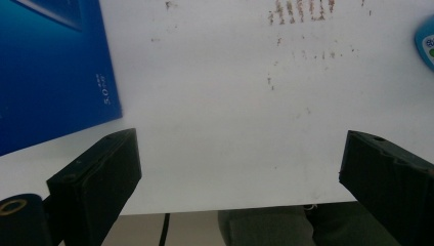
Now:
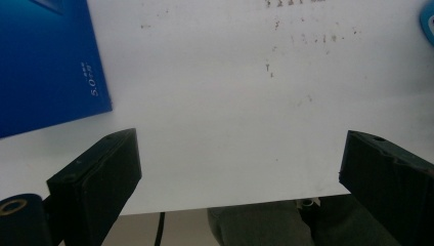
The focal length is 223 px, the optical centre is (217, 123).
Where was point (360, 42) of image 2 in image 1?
[358, 59]
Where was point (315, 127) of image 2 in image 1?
[313, 138]
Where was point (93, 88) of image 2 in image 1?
[106, 97]
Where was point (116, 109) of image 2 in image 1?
[126, 115]
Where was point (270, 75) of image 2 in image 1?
[271, 88]
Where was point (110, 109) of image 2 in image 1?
[120, 116]
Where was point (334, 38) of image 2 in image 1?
[332, 55]
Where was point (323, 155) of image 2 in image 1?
[320, 164]
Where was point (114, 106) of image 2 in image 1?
[124, 112]
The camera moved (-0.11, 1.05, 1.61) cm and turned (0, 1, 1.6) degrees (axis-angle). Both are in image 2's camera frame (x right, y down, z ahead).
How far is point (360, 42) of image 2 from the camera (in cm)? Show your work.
In image 1: (358, 59)
Lens distortion: small
With the camera's turn undone = (358, 59) rotated by (0, -1, -1.6) degrees = (351, 56)
Parallax in y = 56 - 42 = 14 px
Pixels from centre = 56 - 123 = -67 px
Depth = (focal length * move down - pixels from centre * move ahead) / parallax = (223 * 1.05 - (-67) * 1.61) / 14 = (234.15 - (-107.87)) / 14 = 342.02 / 14 = 24.4 cm
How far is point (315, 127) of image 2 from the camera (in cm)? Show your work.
In image 1: (313, 138)
Lens distortion: small
With the camera's turn undone = (313, 138) rotated by (0, -1, -1.6) degrees = (309, 135)
Parallax in y = 135 - 127 = 8 px, too small to triangulate
Estimated depth: about 25.7 cm
